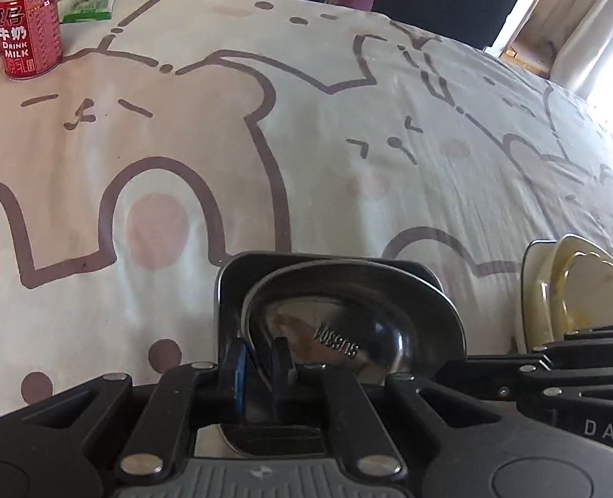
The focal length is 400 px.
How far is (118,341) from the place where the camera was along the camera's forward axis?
0.209 m

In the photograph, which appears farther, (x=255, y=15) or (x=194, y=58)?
(x=255, y=15)

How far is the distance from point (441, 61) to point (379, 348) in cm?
47.0

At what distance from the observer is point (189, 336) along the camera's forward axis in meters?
0.224

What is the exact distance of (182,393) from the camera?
83 millimetres

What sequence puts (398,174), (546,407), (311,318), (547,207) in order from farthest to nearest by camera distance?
(547,207), (398,174), (311,318), (546,407)

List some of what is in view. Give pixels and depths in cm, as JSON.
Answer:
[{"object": "red milk can", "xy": [26, 29], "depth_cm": 24.6}, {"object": "round steel bowl", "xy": [348, 325], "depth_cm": 18.9}, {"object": "green packet", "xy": [88, 8], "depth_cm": 35.9}]

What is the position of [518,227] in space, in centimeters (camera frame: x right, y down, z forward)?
(21.8, -2.2, 36.9)

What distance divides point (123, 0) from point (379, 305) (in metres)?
0.464

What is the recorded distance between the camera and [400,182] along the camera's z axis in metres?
0.345

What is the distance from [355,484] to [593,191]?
23.97 inches

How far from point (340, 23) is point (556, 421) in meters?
0.507

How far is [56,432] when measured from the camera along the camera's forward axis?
0.059m

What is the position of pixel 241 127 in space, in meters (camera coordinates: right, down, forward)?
(-0.053, -0.102, 0.323)

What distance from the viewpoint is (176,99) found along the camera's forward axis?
0.319 metres

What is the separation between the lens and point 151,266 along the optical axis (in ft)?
0.785

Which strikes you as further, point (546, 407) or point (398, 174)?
point (398, 174)

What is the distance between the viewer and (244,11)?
0.431 meters
